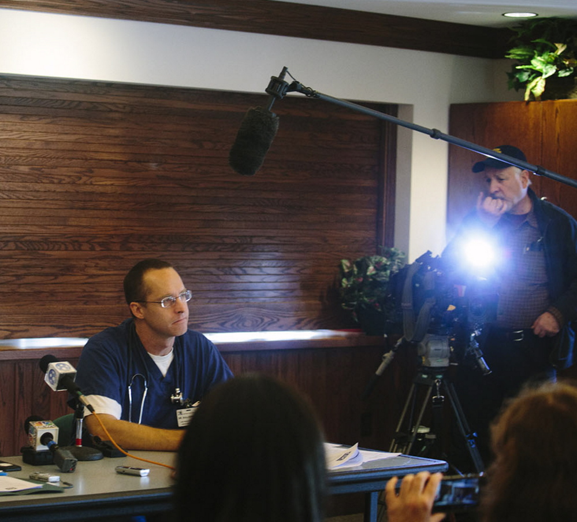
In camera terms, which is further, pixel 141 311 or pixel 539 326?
pixel 539 326

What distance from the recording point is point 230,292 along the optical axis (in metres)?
8.39

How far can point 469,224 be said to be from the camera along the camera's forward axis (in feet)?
25.2

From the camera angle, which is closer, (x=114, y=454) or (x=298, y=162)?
(x=114, y=454)

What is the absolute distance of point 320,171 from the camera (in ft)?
28.8

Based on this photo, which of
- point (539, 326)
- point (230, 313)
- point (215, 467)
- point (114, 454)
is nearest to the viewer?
point (215, 467)

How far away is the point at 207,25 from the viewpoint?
25.9 ft

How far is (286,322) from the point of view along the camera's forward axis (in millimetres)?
8616

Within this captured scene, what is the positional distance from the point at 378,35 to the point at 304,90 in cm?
325

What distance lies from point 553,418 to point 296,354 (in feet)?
19.6

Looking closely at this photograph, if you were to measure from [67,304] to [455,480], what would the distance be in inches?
206

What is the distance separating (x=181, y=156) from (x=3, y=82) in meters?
1.10

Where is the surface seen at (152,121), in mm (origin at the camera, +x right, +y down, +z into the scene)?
(-692, -710, 8029)

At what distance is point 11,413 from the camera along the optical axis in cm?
718

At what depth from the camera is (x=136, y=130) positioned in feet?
26.2

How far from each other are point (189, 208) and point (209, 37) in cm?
91

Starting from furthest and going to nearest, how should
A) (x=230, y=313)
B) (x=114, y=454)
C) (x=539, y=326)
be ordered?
(x=230, y=313) → (x=539, y=326) → (x=114, y=454)

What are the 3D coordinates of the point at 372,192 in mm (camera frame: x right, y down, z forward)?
(486, -393, 9067)

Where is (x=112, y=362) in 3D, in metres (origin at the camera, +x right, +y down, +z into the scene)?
(-0.60, 0.34, 5.34)

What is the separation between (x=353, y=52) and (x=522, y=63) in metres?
0.93

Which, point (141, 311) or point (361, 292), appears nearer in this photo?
point (141, 311)

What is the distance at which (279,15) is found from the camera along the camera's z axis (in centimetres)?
815

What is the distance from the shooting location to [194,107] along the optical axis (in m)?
8.18
